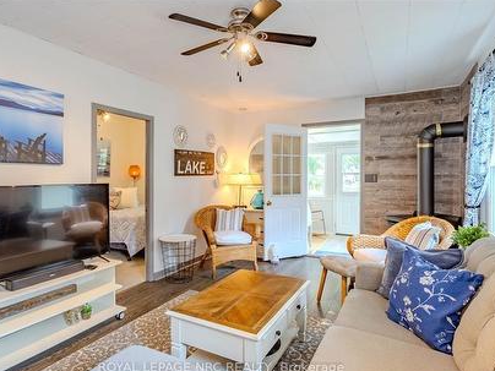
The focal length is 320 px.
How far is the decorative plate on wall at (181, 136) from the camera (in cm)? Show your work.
Edges: (180, 125), (180, 147)
Physical size: about 31.8 cm
Apparent size = 147 - 125 = 22 px
Depth = focal length * physical size / apparent size = 320 * 31.8 / 22 = 462.5 cm
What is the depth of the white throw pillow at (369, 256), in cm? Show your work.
Edges: (353, 253), (385, 256)
Physical size: about 32.8 cm
Apparent size = sqrt((385 - 353)^2 + (256 - 253)^2) = 32 px
Depth = focal length * physical size / apparent size = 320 * 32.8 / 32 = 328.0 cm
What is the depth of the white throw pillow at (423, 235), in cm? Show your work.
Edges: (404, 240), (440, 240)
Physical size: about 31.6 cm
Apparent size = 440 - 404 = 36 px
Depth = focal length * physical size / apparent size = 320 * 31.6 / 36 = 280.9 cm
